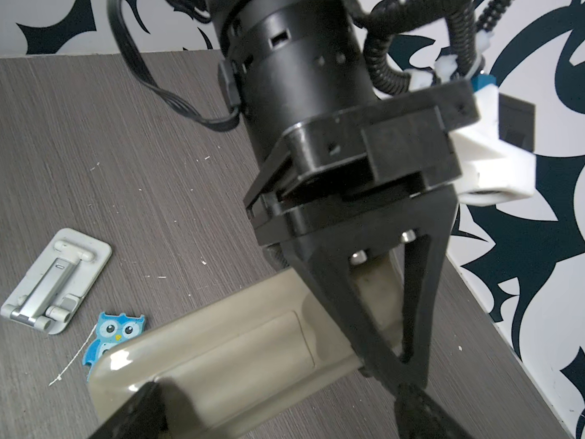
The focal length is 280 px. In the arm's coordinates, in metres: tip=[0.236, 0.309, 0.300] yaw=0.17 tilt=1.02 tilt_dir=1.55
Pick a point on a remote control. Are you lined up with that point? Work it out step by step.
Remote control: pixel (218, 363)
Going straight down, the gripper lands at: (267, 397)
Offset right in the picture ~ -0.020 m
Offset up in the picture ~ 0.010 m
Picture right, in the arm's axes = (cos(yaw), sin(yaw)) = (cos(0.17), sin(0.17)) = (0.986, 0.169)
Picture up, in the arm's axes = (-sin(yaw), cos(yaw)) = (-0.169, 0.986)
Move = offset right * picture right + offset up * picture up = -0.020 * (0.986, 0.169) + 0.010 * (-0.169, 0.986) = (-0.021, 0.006) m
Target = tip + move = (0.236, 0.309) + (-0.021, 0.006) = (0.215, 0.315) m
Length of the move = sqrt((-0.021)**2 + 0.006**2) = 0.022 m
Lined up (within 0.02 m)? 0.022 >= 0.02, so no
